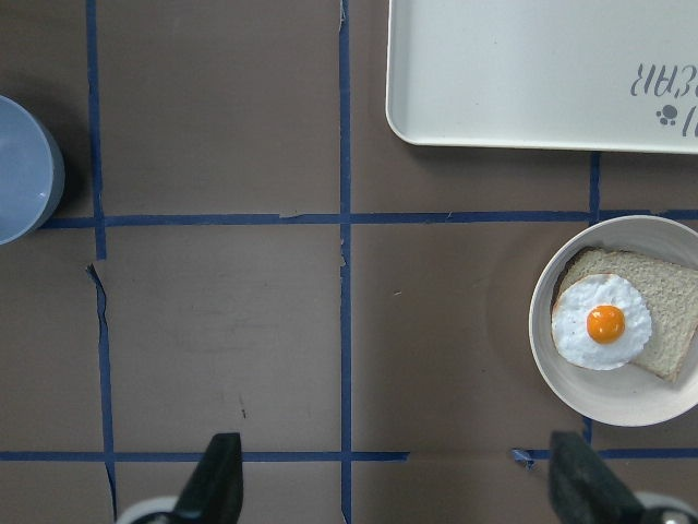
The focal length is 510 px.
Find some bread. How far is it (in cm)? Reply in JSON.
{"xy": [668, 284], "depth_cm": 47.8}
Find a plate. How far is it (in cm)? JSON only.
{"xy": [626, 395], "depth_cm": 49.9}
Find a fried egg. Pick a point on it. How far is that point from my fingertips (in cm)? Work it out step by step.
Where the fingertips would meet: at (391, 445), depth: about 16.0 cm
Fried egg: at (602, 321), depth: about 46.5 cm
Ahead = object depth - fingertip depth = 46.5 - 16.0 = 30.5 cm
Right of the fingertips: about 21.8 cm
Down from the fingertips: about -0.5 cm
Straight-line distance = sqrt(ahead^2 + right^2 + down^2) = sqrt(30.5^2 + 21.8^2 + (-0.5)^2) = 37.5 cm
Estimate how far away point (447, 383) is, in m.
0.508
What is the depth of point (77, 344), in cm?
50.9
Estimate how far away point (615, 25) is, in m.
0.479
